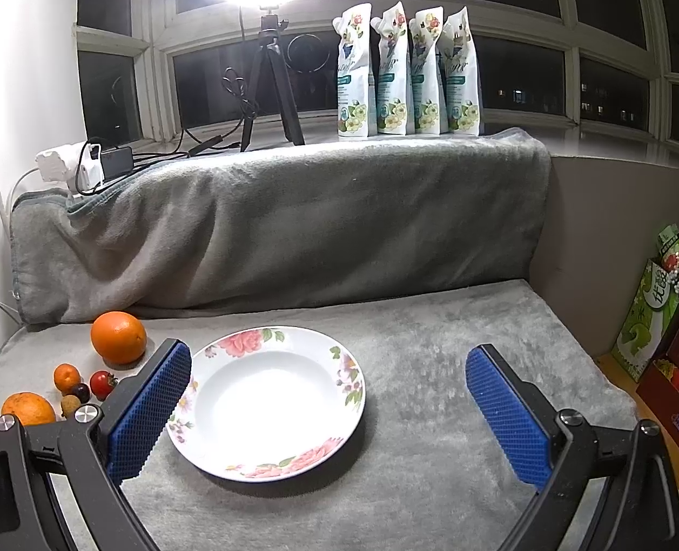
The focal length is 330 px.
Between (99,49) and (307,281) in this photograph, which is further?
(99,49)

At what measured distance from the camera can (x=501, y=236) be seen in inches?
15.76

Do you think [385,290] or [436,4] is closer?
[385,290]

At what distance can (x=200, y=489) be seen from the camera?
21.0 centimetres

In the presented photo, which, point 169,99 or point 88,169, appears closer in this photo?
point 88,169

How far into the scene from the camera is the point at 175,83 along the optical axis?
93.3cm

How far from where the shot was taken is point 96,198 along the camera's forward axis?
1.066ft

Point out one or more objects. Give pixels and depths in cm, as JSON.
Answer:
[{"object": "white flowered plate", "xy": [269, 401], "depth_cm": 29.4}, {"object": "folded grey blanket", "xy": [280, 223], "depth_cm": 37.4}, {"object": "tripod", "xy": [286, 96], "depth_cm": 39.8}, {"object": "large orange", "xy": [118, 337], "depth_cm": 31.5}]

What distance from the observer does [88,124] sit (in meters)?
0.668

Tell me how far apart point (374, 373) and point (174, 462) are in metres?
0.210

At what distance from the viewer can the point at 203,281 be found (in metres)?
0.397

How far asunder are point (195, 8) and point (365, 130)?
886mm

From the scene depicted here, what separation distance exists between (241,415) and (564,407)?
301mm

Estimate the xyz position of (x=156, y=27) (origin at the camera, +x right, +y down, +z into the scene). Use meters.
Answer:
(-0.624, -0.841, 0.772)

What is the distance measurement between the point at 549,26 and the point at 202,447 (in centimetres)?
155.9

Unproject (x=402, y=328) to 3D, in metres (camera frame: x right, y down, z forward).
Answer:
(0.073, 0.062, 0.378)

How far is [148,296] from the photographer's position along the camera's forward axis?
15.98 inches

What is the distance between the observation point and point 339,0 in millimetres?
802
